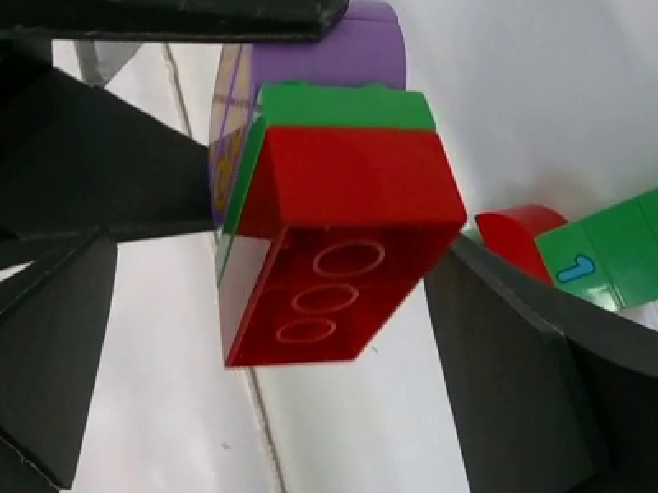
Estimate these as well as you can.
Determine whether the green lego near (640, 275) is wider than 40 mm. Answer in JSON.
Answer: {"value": false}
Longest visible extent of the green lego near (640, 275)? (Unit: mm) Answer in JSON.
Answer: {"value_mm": 30}
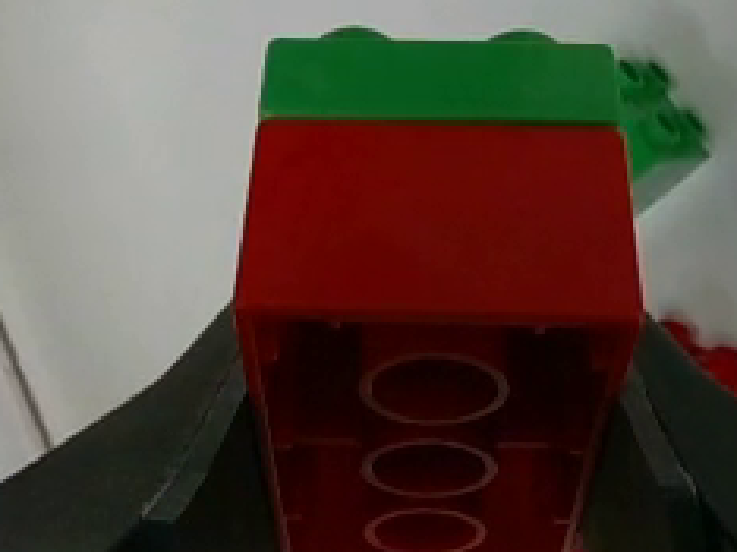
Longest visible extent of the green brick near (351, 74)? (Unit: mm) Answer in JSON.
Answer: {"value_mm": 31}
